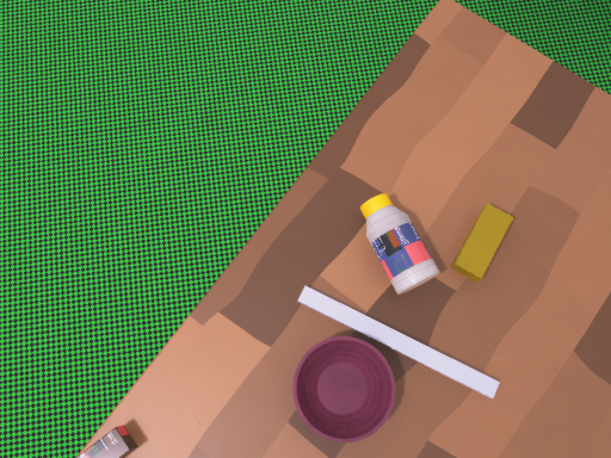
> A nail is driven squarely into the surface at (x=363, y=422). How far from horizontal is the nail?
36°
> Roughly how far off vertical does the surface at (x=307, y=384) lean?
39°
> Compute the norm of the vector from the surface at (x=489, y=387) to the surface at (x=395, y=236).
165 mm
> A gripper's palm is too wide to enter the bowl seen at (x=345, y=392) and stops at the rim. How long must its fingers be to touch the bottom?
28 mm
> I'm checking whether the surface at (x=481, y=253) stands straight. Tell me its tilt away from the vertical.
90°
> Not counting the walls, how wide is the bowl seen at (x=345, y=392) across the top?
85 mm
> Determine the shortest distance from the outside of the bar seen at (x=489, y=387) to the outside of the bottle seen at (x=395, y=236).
32 mm
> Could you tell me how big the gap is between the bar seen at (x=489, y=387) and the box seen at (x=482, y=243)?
80 mm
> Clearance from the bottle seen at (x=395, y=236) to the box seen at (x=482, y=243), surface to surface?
19 mm
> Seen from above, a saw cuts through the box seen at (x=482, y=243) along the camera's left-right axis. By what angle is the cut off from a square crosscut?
31°
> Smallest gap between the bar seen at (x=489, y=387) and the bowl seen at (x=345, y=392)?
18 mm
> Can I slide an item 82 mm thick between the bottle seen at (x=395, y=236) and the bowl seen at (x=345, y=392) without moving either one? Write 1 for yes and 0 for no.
0
